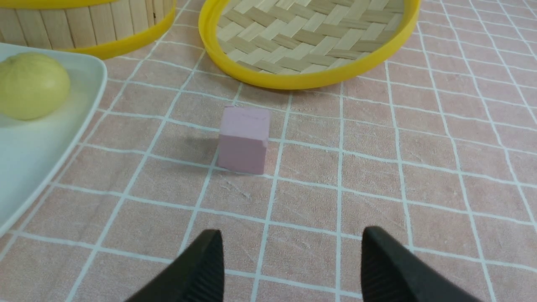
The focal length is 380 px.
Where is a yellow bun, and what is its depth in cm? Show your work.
Position in the image: (32, 85)
Endpoints: (35, 52), (35, 119)
Size in pixels = 119 - 52 = 67 px
Actual size: about 5.0 cm
Distance from the camera = focal length * actual size / size in pixels = 380 * 5.0 / 67 = 28.4 cm
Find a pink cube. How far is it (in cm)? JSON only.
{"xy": [245, 139], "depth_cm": 26.0}
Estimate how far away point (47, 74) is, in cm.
27.8
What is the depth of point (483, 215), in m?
0.278
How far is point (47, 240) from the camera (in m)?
0.228
